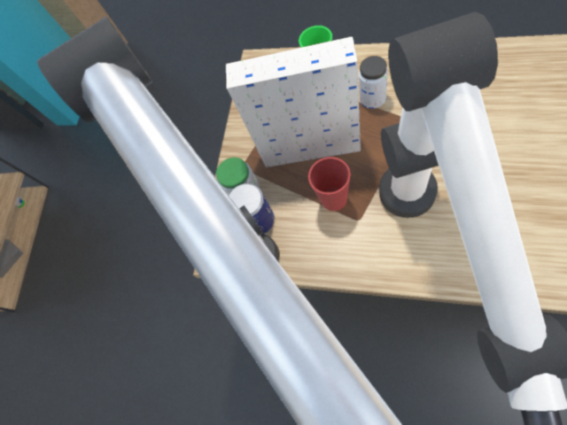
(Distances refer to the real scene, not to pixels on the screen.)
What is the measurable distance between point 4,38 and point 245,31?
3.558 ft

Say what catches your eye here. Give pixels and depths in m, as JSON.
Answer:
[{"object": "can", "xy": [254, 204], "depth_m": 0.749}, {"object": "box", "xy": [299, 102], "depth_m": 0.702}, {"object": "cup", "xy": [330, 181], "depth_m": 0.823}, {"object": "jar", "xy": [235, 173], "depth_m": 0.800}]

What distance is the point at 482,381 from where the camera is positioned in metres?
1.255

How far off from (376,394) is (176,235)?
15.0 centimetres

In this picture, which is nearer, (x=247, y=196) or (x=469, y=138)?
(x=469, y=138)

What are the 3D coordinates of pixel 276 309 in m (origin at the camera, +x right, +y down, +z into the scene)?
(-0.004, 0.054, 0.217)

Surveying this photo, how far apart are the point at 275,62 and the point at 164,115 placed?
410 mm

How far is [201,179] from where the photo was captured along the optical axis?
0.258m

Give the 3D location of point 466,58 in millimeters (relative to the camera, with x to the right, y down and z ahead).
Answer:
(196, -165, 418)

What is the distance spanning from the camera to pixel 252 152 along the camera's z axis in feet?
3.039

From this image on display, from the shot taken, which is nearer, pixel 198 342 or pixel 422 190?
pixel 422 190

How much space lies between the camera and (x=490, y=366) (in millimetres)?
572

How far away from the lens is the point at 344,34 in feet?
6.318

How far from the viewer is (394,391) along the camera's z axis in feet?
4.242

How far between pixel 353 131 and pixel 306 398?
2.186 ft

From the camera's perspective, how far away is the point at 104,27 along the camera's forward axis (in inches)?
11.80

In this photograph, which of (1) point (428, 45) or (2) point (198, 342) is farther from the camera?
(2) point (198, 342)

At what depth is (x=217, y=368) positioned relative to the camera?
4.708 feet
